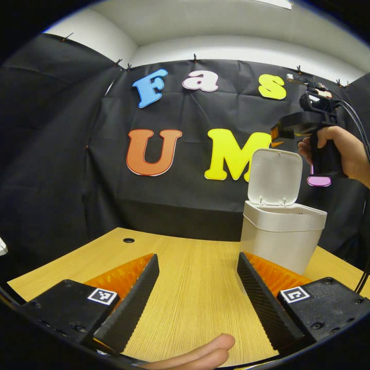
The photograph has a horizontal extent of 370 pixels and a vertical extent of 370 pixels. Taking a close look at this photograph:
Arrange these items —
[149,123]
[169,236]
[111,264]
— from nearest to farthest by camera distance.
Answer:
[111,264] < [169,236] < [149,123]

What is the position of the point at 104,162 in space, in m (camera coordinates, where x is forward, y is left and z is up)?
(0.788, 0.426, 0.138)

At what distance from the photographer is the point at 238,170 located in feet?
2.425

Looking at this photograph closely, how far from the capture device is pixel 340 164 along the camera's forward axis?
15.5 centimetres

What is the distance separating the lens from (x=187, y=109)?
79.4 centimetres

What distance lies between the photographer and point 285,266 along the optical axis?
0.884ft

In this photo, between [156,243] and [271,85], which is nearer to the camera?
[156,243]

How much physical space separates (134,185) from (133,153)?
0.606 ft

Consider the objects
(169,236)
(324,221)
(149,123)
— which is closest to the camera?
(324,221)

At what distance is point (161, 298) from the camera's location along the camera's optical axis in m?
0.301

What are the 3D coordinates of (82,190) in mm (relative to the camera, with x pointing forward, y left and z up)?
(771, 558, -28)

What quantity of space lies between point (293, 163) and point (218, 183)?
370 mm

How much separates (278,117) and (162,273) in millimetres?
1000

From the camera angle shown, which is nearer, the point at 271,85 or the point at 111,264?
the point at 111,264

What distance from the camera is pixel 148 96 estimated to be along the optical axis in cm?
81.5

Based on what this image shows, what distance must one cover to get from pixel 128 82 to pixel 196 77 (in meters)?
0.432

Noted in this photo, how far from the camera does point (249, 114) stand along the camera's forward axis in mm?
763

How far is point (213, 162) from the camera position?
75.6 centimetres

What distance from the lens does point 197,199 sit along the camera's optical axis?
73.1 centimetres

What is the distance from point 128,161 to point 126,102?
420 millimetres

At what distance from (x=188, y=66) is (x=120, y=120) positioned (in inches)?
23.15

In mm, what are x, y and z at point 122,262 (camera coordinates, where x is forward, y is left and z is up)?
(445, 207, -278)

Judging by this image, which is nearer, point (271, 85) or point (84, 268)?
point (84, 268)
